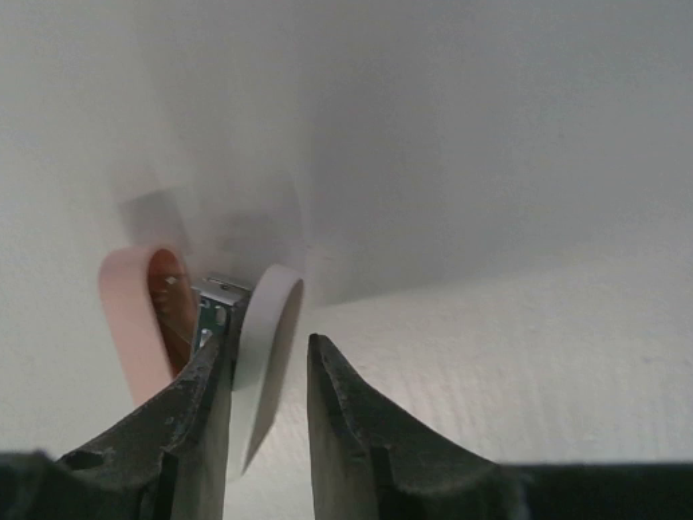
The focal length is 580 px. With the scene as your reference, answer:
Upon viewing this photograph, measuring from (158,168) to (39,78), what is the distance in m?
0.041

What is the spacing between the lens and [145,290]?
5.74 inches

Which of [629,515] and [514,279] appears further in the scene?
[514,279]

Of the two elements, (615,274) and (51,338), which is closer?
(615,274)

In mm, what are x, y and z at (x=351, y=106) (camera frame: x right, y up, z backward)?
(1, 37, -143)

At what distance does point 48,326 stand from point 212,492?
4.38 inches

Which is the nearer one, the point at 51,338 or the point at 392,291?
the point at 392,291

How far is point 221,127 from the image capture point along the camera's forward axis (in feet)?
0.488

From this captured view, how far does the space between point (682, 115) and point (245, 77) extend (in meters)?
0.099

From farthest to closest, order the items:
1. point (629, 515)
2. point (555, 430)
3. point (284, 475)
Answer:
point (284, 475) → point (555, 430) → point (629, 515)

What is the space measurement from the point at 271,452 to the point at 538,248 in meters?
0.103

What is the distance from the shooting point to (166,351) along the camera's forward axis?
0.154 m

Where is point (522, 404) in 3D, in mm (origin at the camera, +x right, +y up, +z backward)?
(48, -40, -164)

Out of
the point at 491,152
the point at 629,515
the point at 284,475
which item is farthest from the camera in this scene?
the point at 284,475

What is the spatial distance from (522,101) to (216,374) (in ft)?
0.300

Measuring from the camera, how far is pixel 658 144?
0.449ft

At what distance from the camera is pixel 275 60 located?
0.141 m

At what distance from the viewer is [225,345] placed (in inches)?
5.17

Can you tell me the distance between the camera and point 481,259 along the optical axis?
0.497 ft

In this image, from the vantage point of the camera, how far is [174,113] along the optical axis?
14.9 centimetres

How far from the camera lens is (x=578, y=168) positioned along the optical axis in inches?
5.55

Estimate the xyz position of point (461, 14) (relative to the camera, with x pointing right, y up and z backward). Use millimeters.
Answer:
(25, 54, -133)

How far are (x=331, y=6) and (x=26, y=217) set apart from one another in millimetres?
109
